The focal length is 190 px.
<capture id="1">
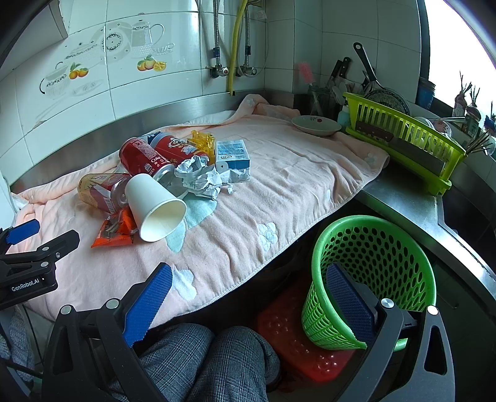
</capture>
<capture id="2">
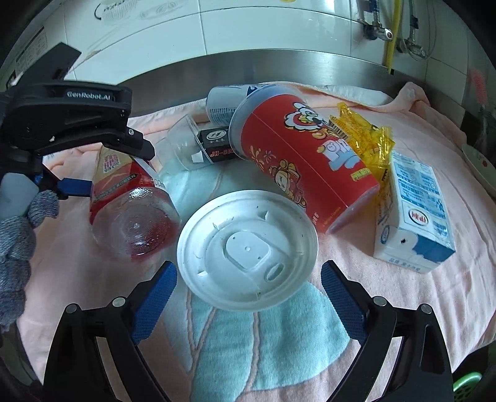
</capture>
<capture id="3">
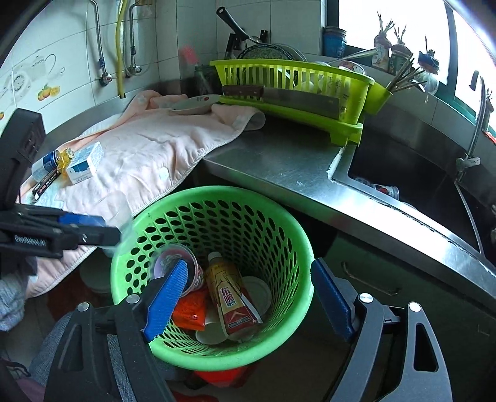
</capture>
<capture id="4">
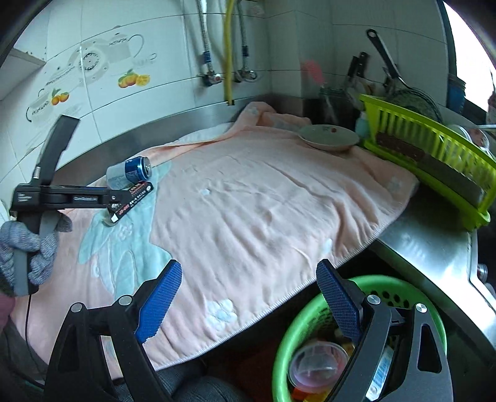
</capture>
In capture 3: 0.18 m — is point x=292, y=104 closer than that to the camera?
no

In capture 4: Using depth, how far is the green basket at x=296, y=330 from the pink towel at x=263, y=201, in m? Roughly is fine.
Roughly 0.21 m in a straight line.

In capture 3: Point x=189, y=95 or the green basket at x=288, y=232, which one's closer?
The green basket at x=288, y=232 is closer.

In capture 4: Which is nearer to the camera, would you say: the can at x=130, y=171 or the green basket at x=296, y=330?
I'd say the green basket.

